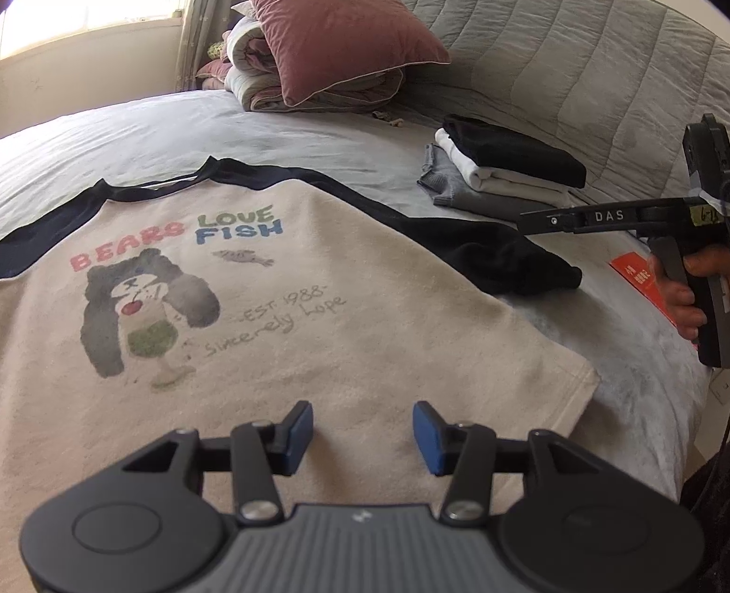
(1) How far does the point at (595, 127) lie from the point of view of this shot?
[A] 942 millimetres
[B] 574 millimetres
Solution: B
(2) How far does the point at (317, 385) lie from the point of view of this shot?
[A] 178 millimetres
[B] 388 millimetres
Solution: A
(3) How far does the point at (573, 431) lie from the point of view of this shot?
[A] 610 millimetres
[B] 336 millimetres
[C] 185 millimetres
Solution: C
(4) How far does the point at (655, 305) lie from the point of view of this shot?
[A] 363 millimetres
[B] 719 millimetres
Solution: A
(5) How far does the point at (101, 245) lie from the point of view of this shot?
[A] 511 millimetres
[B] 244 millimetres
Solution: B
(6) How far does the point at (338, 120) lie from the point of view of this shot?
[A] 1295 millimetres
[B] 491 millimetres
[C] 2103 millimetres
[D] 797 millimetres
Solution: D
